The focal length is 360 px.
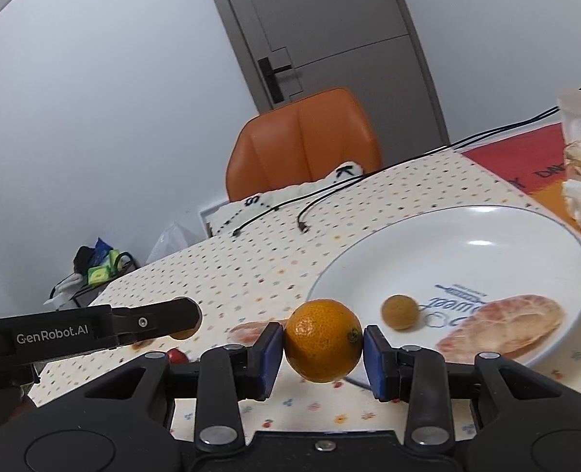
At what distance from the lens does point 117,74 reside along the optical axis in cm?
164.5

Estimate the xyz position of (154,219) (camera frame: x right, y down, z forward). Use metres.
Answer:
(-0.774, -0.094, 1.950)

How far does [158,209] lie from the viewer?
1929mm

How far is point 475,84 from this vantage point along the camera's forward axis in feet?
4.01

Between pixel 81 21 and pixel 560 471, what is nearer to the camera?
pixel 560 471

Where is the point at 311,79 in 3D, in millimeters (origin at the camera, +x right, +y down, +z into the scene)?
(92, -775, 1669)

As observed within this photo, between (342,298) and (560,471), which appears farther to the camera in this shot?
(342,298)

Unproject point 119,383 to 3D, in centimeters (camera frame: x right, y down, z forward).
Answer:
(-4.4, 3.6, 7.9)

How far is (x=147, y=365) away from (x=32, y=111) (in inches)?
92.96

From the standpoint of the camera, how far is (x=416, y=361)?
0.09m

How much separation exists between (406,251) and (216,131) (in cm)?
163.7

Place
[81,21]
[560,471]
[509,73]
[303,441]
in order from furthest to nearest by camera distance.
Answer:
[81,21]
[509,73]
[303,441]
[560,471]

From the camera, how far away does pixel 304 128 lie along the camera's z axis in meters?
1.02

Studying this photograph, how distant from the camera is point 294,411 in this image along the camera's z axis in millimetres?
229

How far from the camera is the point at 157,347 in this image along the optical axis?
0.38 m

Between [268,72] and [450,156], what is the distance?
1.35 m

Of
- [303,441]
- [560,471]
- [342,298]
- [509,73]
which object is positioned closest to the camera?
[560,471]

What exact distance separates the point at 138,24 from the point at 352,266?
189.3 cm

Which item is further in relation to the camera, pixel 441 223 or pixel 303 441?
pixel 441 223

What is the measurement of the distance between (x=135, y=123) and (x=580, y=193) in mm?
1941

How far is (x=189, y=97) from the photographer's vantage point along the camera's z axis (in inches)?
67.35

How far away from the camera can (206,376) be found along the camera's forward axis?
0.262 ft

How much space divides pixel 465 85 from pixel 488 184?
1.18 m
